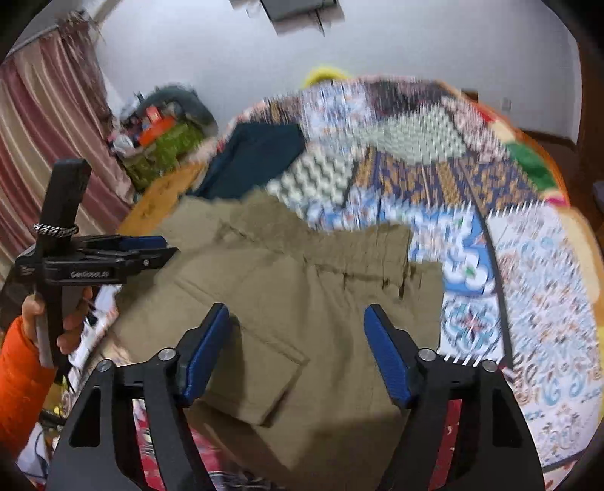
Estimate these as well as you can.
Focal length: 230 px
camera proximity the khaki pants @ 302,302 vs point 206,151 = khaki pants @ 302,302
